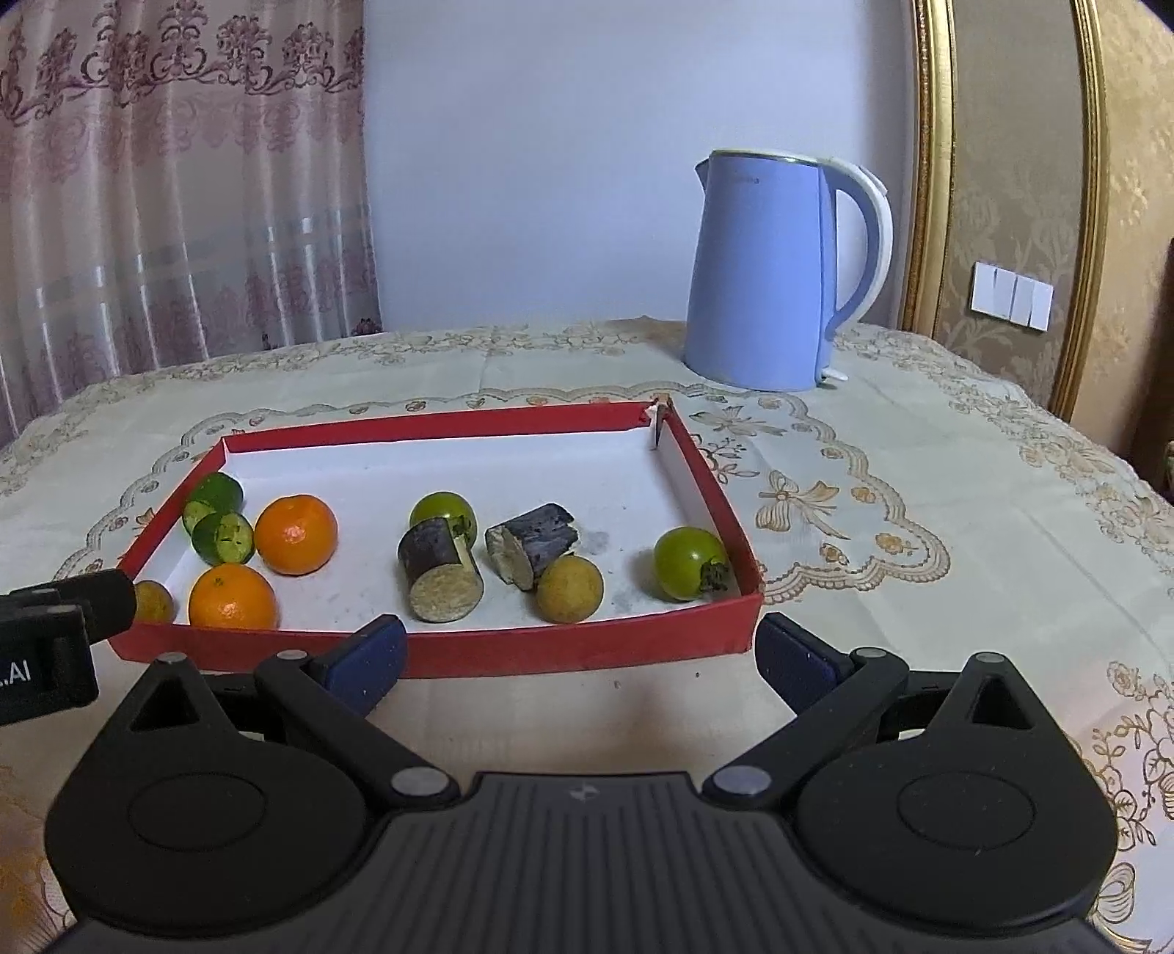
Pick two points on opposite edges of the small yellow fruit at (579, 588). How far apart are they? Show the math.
True size ≈ 2.8 cm
Opposite edges: (536, 588), (603, 588)
Size in pixels = 603 - 536 = 67 px
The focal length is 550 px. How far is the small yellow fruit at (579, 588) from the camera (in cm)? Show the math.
Depth = focal length · true size / size in pixels = 550 · 2.8 / 67 = 23.0 cm
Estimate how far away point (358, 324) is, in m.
1.324
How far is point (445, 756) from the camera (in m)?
0.179
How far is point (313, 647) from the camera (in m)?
0.184
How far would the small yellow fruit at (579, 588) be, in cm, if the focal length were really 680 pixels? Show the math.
Depth = focal length · true size / size in pixels = 680 · 2.8 / 67 = 28.4 cm
